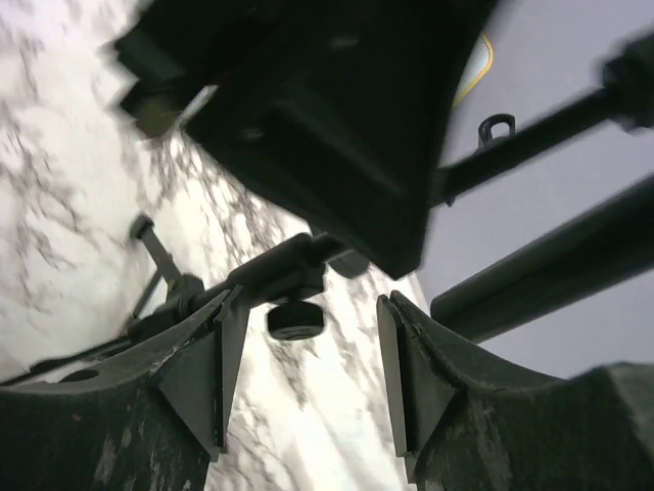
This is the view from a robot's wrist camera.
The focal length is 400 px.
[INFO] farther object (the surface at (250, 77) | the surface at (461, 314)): surface at (461, 314)
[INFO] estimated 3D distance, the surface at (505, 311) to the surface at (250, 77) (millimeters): 179
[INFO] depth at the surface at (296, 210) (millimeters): 111
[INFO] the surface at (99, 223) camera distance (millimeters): 262
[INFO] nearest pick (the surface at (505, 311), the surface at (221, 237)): surface at (505, 311)
